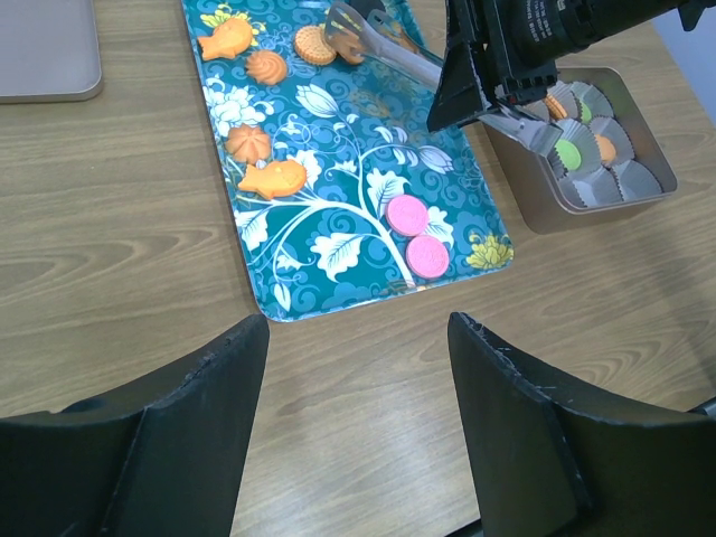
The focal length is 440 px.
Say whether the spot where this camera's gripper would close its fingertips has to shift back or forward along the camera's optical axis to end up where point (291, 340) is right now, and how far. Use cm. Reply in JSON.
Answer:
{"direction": "forward", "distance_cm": 21.6}

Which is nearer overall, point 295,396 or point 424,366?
point 295,396

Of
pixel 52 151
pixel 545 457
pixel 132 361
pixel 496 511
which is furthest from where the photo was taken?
pixel 52 151

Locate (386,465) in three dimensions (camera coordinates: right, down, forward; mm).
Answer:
(20, 158, 354)

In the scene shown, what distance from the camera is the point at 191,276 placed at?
0.358m

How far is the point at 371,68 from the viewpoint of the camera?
49.0 centimetres

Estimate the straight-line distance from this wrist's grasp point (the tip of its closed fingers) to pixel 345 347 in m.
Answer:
0.233

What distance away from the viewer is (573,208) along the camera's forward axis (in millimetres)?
436

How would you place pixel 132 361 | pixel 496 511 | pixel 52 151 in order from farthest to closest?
pixel 52 151, pixel 132 361, pixel 496 511

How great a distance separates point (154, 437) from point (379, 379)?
1.045 ft

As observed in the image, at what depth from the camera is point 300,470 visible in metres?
0.334

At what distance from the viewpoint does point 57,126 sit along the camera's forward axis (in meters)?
0.367

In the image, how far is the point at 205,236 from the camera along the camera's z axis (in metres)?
0.373

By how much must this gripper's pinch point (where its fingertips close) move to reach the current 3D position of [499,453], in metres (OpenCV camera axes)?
(0.032, 0.022, -0.053)

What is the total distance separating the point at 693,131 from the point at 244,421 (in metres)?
0.791

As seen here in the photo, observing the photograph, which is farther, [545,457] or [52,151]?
[52,151]

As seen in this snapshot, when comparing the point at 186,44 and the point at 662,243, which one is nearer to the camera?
the point at 186,44

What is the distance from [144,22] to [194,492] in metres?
0.483

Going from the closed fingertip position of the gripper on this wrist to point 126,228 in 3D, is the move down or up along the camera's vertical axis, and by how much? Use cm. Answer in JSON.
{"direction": "up", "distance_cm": 5.3}

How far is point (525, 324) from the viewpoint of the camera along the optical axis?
440mm

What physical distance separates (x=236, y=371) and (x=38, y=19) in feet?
1.504

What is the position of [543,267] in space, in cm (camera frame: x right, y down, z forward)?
(19.7, -0.4, 47.2)

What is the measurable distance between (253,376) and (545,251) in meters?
0.427

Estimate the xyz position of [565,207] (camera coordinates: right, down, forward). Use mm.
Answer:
(205, -65, 438)

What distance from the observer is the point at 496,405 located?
0.322 ft

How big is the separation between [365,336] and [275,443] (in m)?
0.114

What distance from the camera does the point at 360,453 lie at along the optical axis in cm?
35.1
